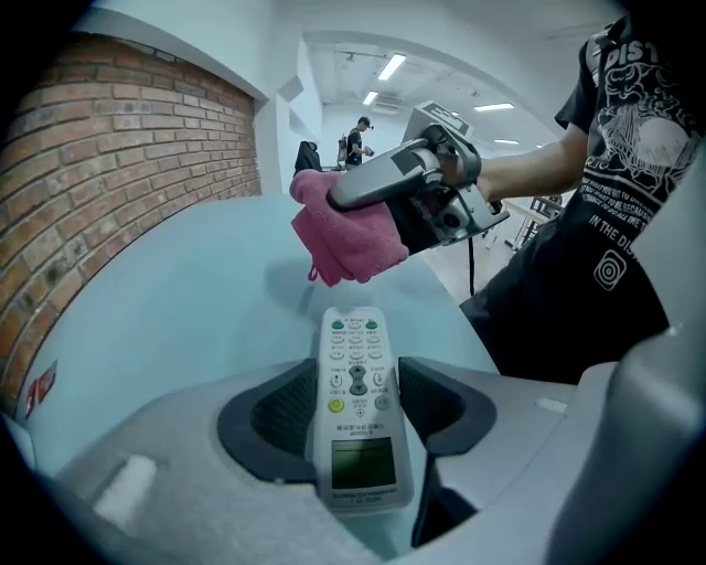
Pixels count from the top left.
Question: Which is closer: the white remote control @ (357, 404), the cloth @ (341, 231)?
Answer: the white remote control

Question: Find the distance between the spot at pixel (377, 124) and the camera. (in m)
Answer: approx. 2.924 m

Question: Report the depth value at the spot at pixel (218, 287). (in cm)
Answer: approx. 17.1 cm

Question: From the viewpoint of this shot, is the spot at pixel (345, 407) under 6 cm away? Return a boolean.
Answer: false

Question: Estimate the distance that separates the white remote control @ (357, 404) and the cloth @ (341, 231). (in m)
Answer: approx. 0.106 m

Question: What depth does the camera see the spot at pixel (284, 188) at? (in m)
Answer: approx. 1.313 m

